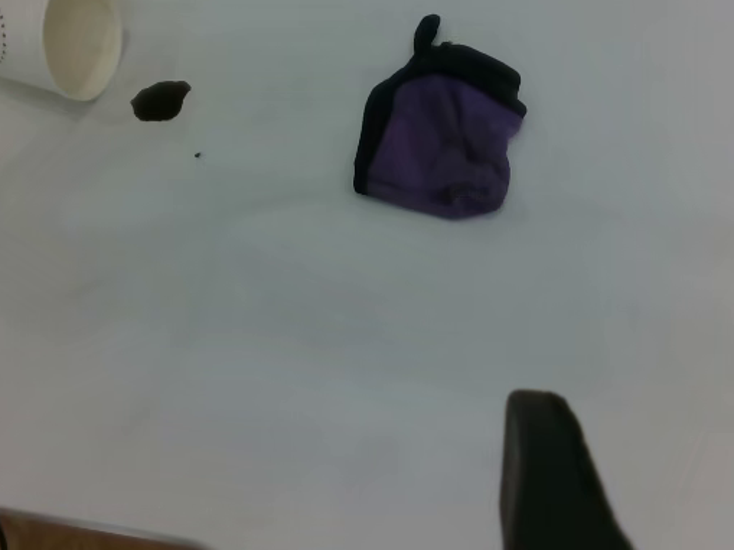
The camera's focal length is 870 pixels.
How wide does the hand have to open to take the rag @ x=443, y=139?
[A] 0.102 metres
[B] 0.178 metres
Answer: A
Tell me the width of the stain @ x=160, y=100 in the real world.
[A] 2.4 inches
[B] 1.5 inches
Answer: B
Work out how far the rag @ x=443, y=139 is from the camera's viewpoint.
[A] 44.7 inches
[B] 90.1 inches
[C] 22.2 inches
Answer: C
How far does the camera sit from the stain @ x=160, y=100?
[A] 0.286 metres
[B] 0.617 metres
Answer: B
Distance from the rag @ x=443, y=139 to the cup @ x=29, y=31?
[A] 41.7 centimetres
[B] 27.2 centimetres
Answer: B
